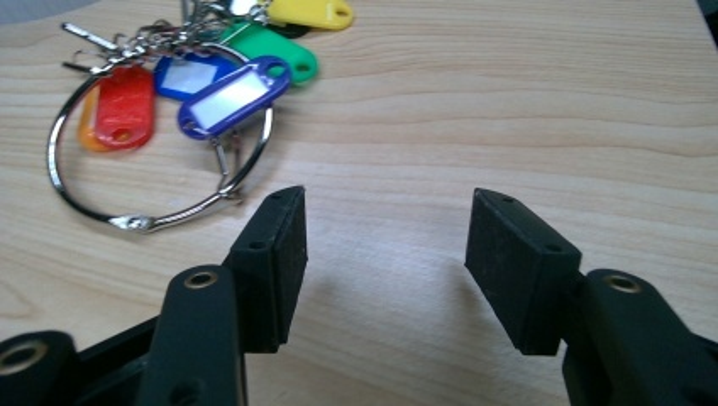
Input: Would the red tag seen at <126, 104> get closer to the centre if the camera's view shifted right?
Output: no
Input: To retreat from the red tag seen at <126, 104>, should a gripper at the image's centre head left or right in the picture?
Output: right
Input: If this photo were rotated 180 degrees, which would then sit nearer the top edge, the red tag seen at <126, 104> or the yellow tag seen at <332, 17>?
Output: the red tag
